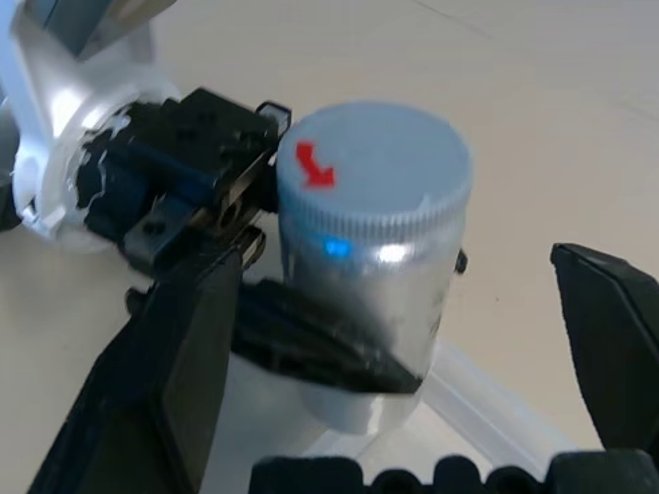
[request] Tell me how far it is between the point at (200, 113) and the point at (89, 18). Report lengths in mm. Use a full sentence.
[reply] A straight line from the point at (200, 113) to the point at (89, 18) would be 54 mm long.
[request] camera to the point at (200, 113) distance pls
Report lengths in mm. Use a full sentence.
[reply] The distance between the lens and the point at (200, 113) is 175 mm.
[request] How far away from the viewer does the point at (89, 18) sit in mm? Use a full sentence.
[reply] The camera is separated from the point at (89, 18) by 123 mm.
[request] What's the range from the camera to the point at (372, 40) in mm? Use a full sentence.
[reply] The depth of the point at (372, 40) is 454 mm.
